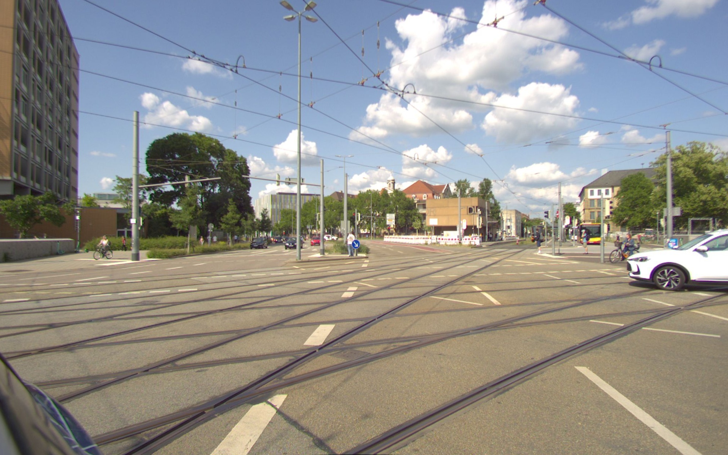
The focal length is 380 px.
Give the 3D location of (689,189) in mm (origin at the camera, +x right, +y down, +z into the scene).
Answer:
(69015, -7530, 78737)

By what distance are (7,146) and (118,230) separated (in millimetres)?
17008

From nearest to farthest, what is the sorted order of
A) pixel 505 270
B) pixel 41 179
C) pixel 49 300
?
pixel 49 300
pixel 505 270
pixel 41 179

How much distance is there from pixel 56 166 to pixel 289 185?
55.0 meters

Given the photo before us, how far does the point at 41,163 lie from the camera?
5297 cm

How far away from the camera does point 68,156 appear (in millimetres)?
70721

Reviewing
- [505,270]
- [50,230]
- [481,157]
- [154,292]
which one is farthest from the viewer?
[50,230]

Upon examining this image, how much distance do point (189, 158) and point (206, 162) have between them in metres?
4.59

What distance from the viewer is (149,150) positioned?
67531 millimetres

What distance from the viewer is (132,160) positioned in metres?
28.0

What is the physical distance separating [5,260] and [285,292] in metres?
25.1

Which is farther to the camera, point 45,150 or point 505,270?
point 45,150

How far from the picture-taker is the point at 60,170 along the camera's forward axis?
212 feet

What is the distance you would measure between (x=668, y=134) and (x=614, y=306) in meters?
22.1

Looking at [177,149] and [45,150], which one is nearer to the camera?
[45,150]

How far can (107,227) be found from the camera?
48.6m

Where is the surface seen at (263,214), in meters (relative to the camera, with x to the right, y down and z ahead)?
(-17.89, -2.26, 71.38)

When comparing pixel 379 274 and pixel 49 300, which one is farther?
pixel 379 274

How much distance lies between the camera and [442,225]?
66459 millimetres

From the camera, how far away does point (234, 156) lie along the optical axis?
2973 inches

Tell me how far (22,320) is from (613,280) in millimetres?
16175

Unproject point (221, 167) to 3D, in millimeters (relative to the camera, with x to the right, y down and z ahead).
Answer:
(-26560, -11014, 73174)

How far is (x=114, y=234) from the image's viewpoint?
161 ft
